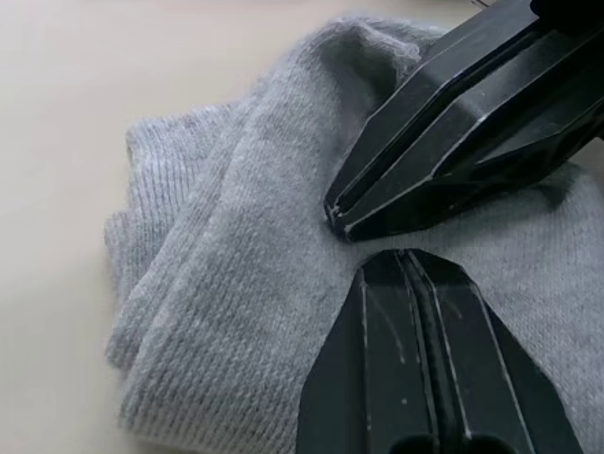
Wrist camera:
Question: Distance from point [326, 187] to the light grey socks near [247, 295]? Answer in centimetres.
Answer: 3.3 centimetres

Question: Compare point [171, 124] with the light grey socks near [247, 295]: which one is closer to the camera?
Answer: the light grey socks near [247, 295]

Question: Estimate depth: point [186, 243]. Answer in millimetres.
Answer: 88 millimetres

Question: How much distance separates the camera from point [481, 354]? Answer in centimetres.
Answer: 6.4 centimetres

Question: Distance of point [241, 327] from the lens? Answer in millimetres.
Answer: 81 millimetres

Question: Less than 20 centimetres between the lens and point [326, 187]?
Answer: yes

